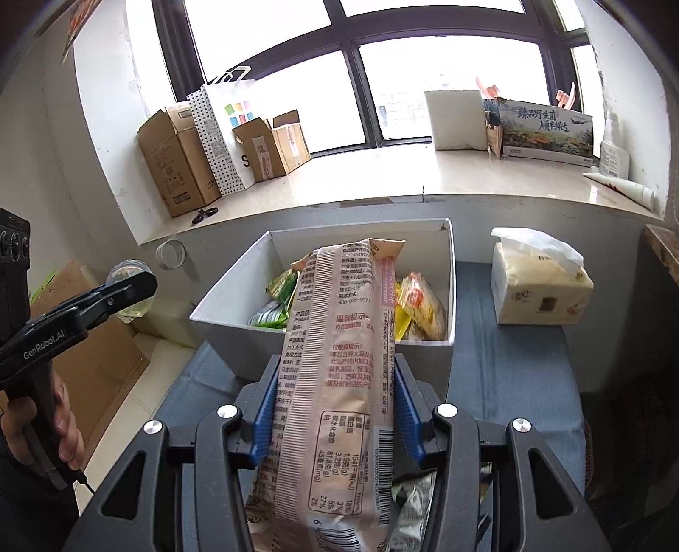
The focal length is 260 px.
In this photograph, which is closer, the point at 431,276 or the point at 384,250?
the point at 384,250

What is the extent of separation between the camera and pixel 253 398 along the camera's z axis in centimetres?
8.6

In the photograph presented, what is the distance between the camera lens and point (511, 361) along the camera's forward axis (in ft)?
0.844

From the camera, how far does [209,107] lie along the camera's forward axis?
0.584 metres

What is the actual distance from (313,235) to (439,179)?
0.254 m

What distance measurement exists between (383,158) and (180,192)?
0.685 metres

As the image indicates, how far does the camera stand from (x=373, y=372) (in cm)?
9.3

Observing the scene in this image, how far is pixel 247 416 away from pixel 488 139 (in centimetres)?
76.8

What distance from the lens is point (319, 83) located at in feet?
2.413

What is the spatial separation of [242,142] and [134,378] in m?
0.921

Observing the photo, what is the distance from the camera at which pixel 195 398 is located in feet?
1.091

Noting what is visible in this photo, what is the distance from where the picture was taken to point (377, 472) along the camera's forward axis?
0.075 m

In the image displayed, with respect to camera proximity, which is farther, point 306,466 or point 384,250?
point 384,250

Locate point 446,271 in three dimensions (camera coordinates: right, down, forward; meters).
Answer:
(0.160, -0.032, 0.349)

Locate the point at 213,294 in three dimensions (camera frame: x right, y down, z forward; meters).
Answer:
(-0.160, 0.001, 0.319)

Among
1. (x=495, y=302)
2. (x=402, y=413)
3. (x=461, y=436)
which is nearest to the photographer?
(x=461, y=436)

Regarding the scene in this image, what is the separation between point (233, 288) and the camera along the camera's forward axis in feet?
1.162

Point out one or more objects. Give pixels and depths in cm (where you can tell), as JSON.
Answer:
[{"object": "grey-green snack bag", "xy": [416, 505], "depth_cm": 15.1}, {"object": "white box", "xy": [450, 289]}, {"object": "blue cloth", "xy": [509, 374], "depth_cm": 24.6}, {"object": "tissue pack", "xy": [539, 289], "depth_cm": 24.4}, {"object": "long pink snack packet", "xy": [340, 361], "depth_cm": 9.6}]
